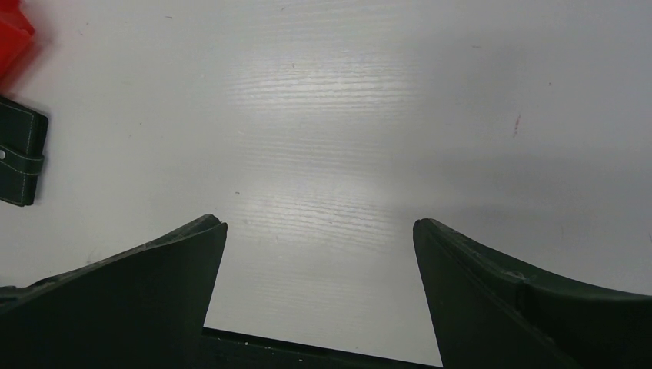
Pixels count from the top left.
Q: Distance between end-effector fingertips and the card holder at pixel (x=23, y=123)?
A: 14.1in
